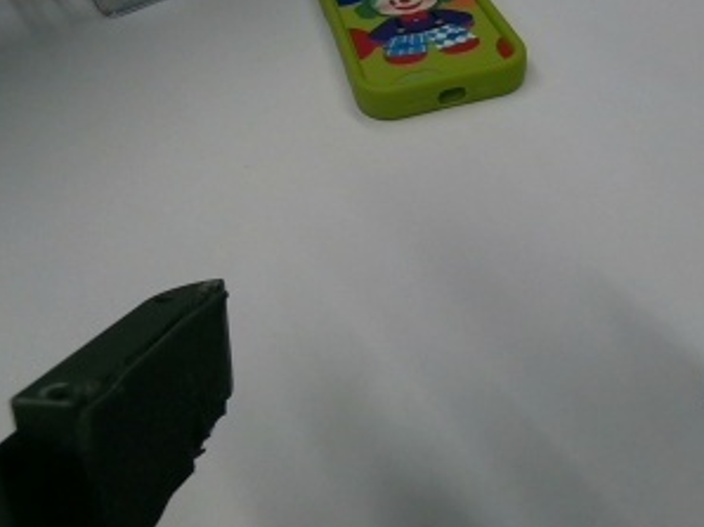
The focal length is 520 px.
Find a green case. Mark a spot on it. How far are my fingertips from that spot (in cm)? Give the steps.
Where the fingertips would meet: pixel (458, 289), depth ≈ 11.2 cm
Green case: pixel (426, 41), depth ≈ 22.5 cm
Forward = object depth - fingertip depth = 22.5 - 11.2 = 11.3 cm
Right of the fingertips ≈ -0.5 cm
Down from the fingertips ≈ -10.2 cm
Total distance = √(forward² + right² + down²) = √(11.3² + (-0.5)² + (-10.2)²) = 15.2 cm
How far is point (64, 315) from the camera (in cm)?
16.6
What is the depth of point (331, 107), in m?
0.220
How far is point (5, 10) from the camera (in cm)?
29.1
